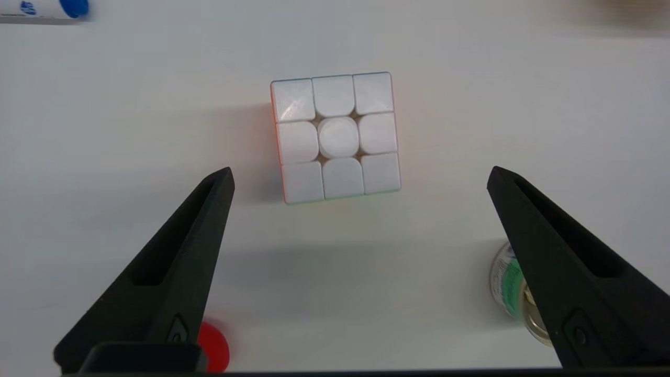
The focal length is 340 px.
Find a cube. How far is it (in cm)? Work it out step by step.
Position in the image: (343, 172)
Edge pixels: (323, 180), (362, 175)
Apparent size = sqrt((362 - 323)^2 + (180 - 175)^2) = 39 px
Actual size ≈ 1.8 cm
Distance = focal length * actual size / apparent size = 340 * 1.8 / 39 = 15.7 cm
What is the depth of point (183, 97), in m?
0.196
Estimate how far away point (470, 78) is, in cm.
22.3
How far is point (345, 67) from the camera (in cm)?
21.0
